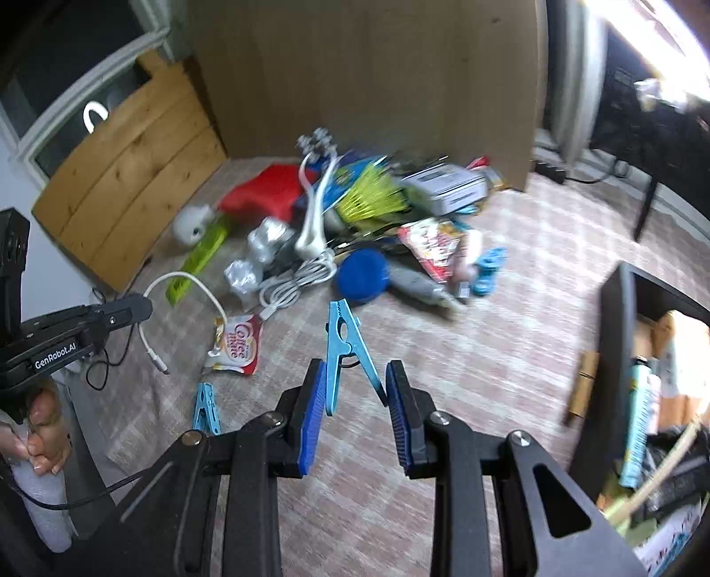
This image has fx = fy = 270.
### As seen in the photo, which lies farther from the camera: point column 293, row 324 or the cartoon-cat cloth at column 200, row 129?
not in frame

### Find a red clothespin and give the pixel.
not in the image

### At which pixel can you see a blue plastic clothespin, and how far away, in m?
column 344, row 344, 0.125m

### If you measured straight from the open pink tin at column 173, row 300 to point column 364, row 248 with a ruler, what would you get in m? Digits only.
not in view

